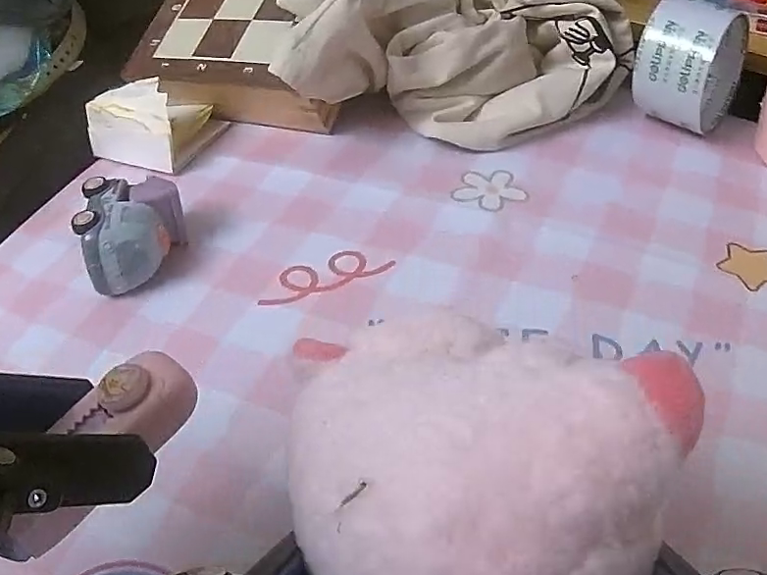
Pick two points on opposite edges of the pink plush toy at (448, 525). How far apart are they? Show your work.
True span ≈ 6.0 cm
Endpoints: (289, 497), (652, 562)
Span in pixels = sqrt((652 - 289)^2 + (562 - 497)^2) = 369 px
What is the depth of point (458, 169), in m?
0.402
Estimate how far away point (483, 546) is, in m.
0.100
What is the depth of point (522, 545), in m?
0.100
